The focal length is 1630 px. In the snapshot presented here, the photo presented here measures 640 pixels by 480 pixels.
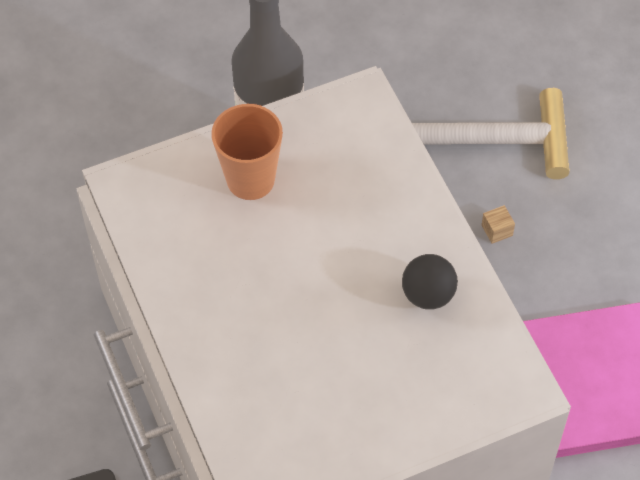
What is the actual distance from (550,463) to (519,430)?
125 millimetres

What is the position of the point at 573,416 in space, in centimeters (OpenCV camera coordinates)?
(26.3, 18.3, 169.1)

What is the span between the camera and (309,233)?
5.147 ft

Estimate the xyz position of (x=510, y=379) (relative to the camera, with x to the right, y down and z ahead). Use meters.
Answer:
(0.174, 0.127, 1.488)

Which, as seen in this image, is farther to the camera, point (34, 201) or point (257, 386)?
point (34, 201)

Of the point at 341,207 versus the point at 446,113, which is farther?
the point at 446,113

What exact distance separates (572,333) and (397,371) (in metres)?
0.318

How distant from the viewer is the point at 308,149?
1.618 m

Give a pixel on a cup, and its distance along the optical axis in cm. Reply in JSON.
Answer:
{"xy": [248, 142], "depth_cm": 158.7}

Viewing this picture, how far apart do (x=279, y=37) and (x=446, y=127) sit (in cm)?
28.2

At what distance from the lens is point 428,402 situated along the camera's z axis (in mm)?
1477

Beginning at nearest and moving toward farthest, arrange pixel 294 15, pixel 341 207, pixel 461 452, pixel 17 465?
1. pixel 461 452
2. pixel 341 207
3. pixel 17 465
4. pixel 294 15

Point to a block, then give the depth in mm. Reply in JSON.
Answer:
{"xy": [498, 224], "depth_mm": 1804}

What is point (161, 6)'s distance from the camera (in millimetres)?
1998

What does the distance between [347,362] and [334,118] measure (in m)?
0.273

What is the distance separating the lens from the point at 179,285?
60.65 inches

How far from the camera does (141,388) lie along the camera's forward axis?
173.4 centimetres

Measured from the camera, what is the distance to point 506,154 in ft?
6.179

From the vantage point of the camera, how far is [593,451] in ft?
5.553
